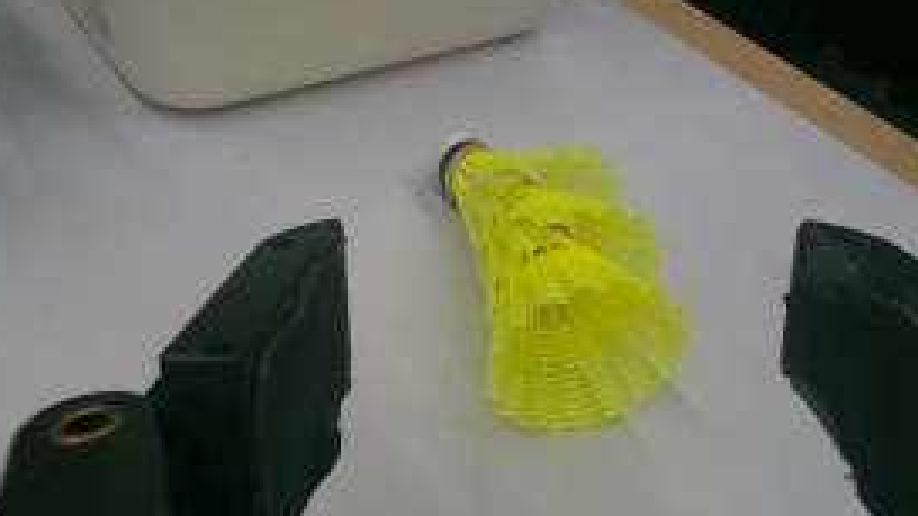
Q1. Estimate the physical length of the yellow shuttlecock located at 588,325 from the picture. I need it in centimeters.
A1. 9.7 cm

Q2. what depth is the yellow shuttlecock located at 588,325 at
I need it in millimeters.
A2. 248 mm

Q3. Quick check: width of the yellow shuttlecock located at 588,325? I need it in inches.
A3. 2.4 in

